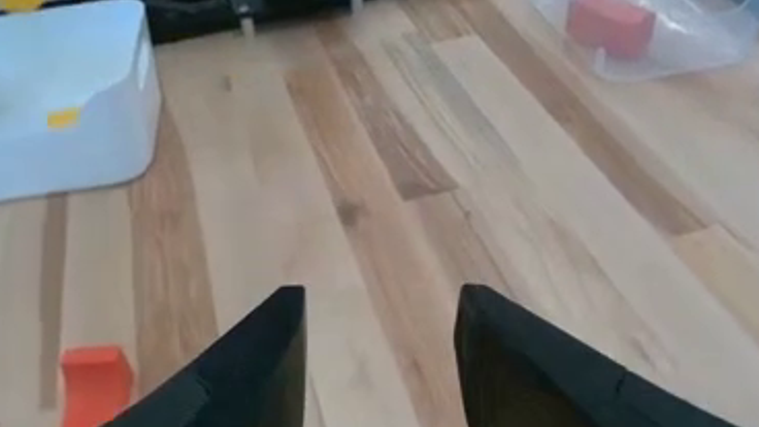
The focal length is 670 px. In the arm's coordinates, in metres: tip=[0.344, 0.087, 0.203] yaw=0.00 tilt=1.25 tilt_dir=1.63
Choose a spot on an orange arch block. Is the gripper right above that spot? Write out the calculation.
Orange arch block: at (97, 372)
Where the gripper would land: below the picture
Gap right in the picture ≈ -0.151 m
Gap up in the picture ≈ 0.130 m
Picture right, in the arm's axes = (cos(yaw), sin(yaw)) = (cos(0.00), sin(0.00)) = (1.000, 0.000)
Picture up, in the arm's axes = (-sin(yaw), cos(yaw)) = (0.000, 1.000)
Move = gap right × picture right + gap up × picture up = -0.151 × (1.000, 0.000) + 0.130 × (0.000, 1.000) = (-0.151, 0.130) m
New position = tip + move = (0.344, 0.087) + (-0.151, 0.130) = (0.193, 0.217) m
Distance to move = √((-0.151)² + 0.130²) = 0.199 m
Lined up (within 0.02 m)? 0.199 ≥ 0.02, so no
